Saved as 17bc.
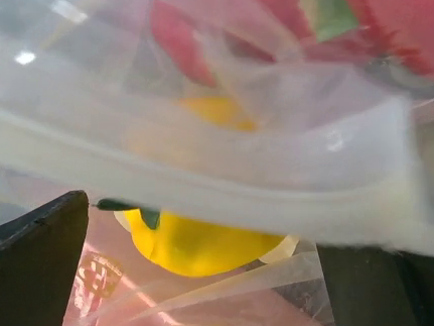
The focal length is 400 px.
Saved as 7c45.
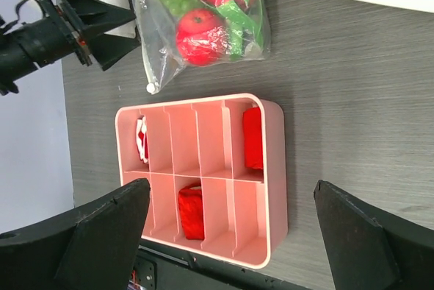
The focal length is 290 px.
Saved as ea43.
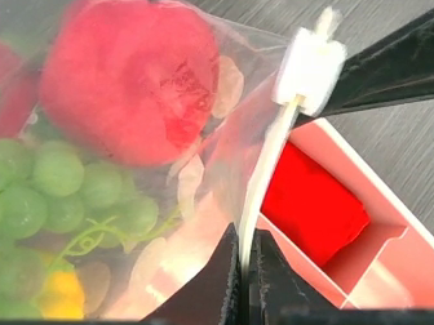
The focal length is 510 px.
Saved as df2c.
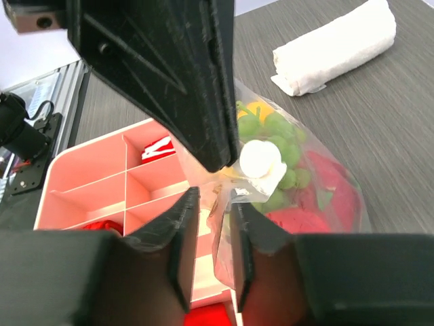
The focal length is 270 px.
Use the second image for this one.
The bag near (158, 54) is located 39 cm from the end effector's fingertips.
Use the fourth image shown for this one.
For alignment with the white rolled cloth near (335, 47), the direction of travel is right.
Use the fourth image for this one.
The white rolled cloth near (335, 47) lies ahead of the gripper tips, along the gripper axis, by 30 cm.
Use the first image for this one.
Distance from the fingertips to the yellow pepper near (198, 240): 2 cm.
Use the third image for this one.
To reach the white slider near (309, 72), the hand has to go right.
